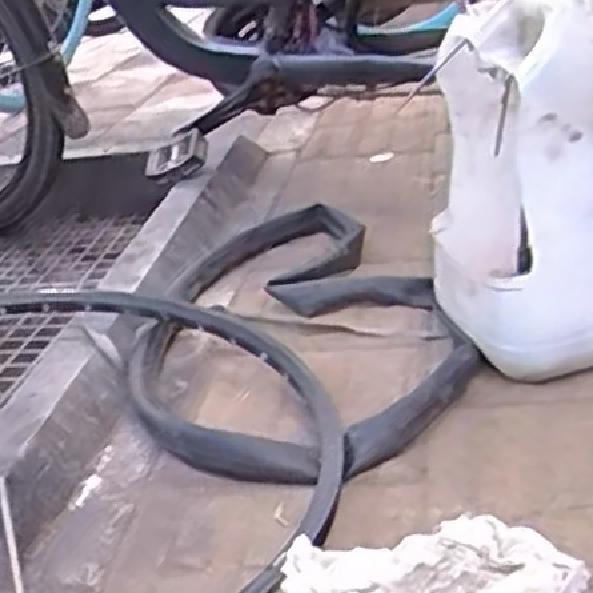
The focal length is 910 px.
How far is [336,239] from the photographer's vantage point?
48.30 inches

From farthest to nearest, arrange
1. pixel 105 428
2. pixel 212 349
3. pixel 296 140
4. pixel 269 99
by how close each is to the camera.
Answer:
1. pixel 296 140
2. pixel 269 99
3. pixel 212 349
4. pixel 105 428

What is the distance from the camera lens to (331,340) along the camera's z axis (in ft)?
3.335

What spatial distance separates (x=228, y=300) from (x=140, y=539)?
1.504 feet

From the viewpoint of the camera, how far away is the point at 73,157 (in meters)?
1.673

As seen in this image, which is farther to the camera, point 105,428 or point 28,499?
point 105,428

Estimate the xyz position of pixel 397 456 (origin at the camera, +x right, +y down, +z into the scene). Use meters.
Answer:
(0.088, 0.139, 0.788)

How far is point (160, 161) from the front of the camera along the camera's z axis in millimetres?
1516

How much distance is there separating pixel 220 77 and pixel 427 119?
49.1cm

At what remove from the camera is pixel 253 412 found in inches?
35.46

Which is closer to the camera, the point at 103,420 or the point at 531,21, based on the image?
the point at 531,21

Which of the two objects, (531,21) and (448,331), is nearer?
(531,21)

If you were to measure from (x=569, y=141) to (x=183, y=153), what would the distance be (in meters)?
0.809

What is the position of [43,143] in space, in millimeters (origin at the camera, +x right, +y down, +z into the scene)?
(-422, -255, 1554)

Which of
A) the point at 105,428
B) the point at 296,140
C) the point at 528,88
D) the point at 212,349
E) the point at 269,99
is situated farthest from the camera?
the point at 296,140

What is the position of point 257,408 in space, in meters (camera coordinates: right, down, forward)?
(-0.038, 0.112, 0.906)

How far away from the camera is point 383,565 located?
2.058ft

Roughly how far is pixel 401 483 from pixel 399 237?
0.519m

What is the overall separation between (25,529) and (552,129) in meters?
0.558

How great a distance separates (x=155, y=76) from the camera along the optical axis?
245.2cm

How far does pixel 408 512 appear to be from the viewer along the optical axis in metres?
0.729

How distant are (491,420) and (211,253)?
0.566 m

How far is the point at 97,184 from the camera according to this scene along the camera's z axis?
1.662m
